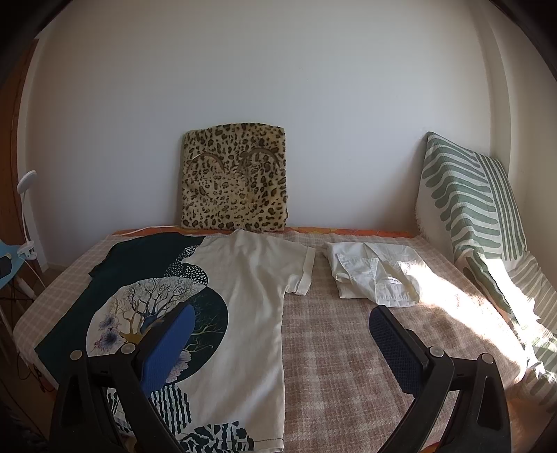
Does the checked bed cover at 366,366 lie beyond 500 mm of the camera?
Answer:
no
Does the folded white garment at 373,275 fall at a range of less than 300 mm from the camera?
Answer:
no
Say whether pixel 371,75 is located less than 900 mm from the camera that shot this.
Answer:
yes
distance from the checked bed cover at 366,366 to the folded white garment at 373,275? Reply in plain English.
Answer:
approx 187 mm
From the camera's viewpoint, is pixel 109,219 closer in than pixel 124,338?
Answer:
no
